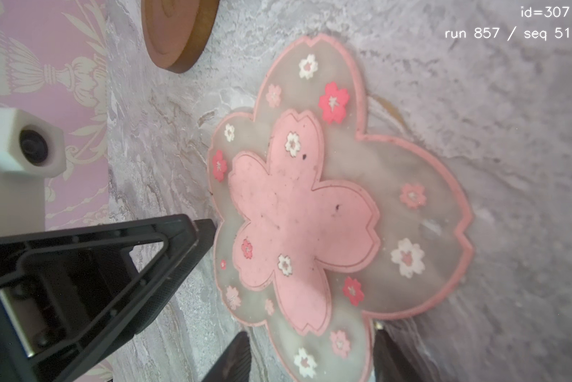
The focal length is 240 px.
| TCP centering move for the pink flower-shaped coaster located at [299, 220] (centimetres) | 0.4 to the left, then 2.8 up |
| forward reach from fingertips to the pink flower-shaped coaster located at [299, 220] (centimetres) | 4.2 |
